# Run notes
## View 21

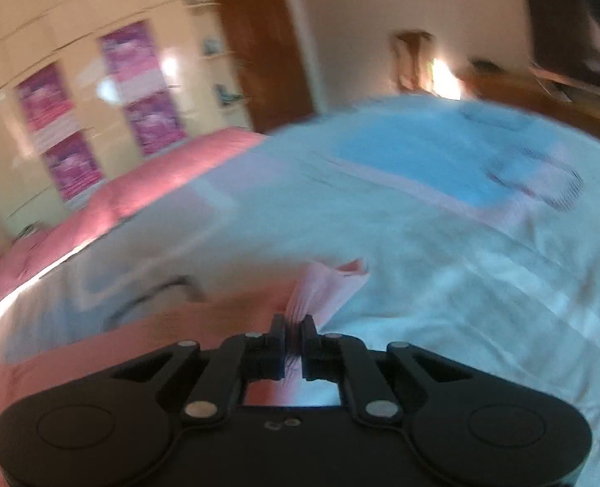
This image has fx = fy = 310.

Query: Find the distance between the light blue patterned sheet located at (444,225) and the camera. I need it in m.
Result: 0.27 m
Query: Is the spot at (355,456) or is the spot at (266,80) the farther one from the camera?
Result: the spot at (266,80)
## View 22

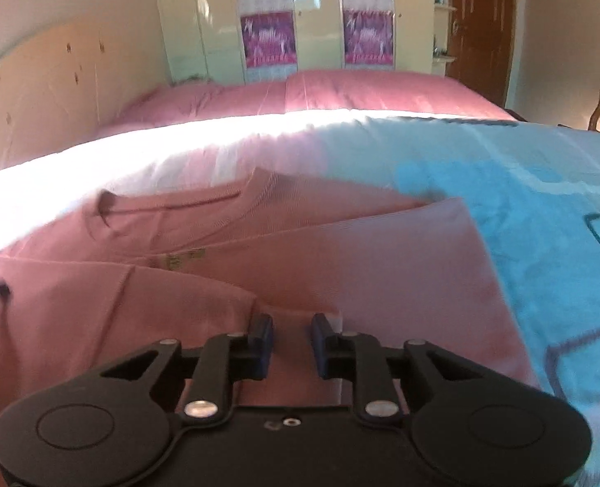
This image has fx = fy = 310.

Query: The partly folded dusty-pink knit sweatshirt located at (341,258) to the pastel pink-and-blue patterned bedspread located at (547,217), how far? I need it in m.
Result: 0.21 m
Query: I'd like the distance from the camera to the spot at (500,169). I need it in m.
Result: 0.28 m
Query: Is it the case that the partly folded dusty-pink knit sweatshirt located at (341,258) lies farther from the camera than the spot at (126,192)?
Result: nope
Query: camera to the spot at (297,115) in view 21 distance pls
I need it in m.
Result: 3.07 m
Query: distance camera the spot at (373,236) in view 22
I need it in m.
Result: 0.21 m
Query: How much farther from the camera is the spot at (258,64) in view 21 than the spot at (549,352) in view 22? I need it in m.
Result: 2.50 m
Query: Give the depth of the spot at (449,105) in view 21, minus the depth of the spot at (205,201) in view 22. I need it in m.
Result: 0.23 m
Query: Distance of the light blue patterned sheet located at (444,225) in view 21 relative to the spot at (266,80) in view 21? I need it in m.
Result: 2.99 m
